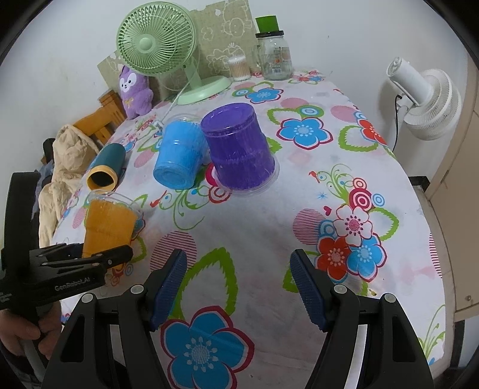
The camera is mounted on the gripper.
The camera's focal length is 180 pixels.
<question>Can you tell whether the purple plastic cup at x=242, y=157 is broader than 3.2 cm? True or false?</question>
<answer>True.</answer>
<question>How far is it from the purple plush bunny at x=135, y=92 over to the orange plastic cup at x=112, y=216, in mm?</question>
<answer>525 mm.</answer>
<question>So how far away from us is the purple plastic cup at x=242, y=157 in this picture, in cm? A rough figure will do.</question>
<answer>17 cm.</answer>
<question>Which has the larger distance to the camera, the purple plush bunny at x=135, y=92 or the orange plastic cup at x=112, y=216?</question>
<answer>The purple plush bunny.</answer>
